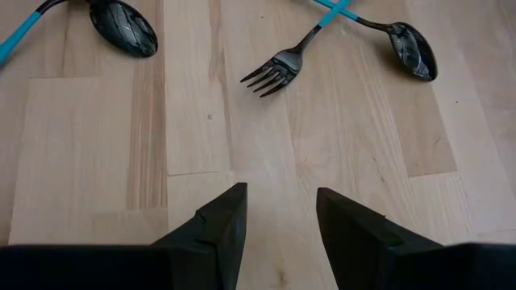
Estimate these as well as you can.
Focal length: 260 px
fingers-to-fork at pixel column 274, row 68 vertical offset, gripper frame (millimetres) = up 40
end effector to the fork at pixel column 274, row 68 axial (millimetres) = 122
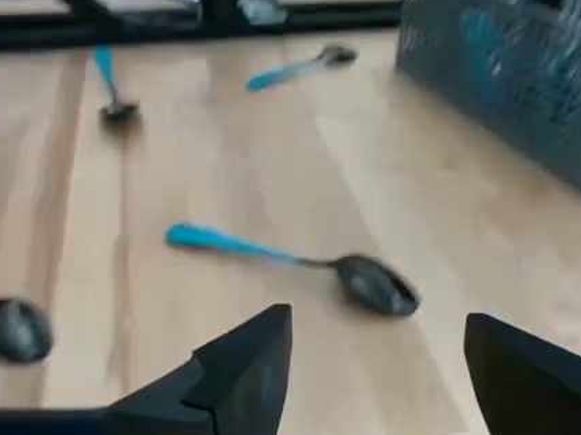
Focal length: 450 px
end effector to the blue-handled dark spoon at pixel column 372, row 284 axial (millimetres) = 186
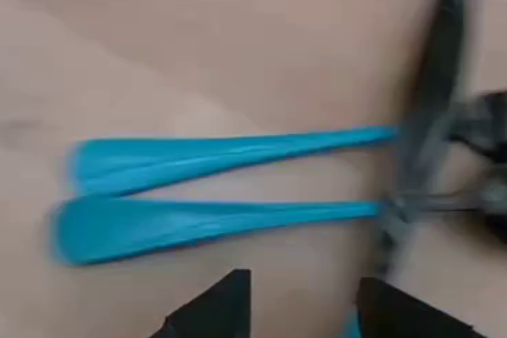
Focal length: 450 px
end effector to the knife at pixel column 428, row 109 axial (millimetres) = 63
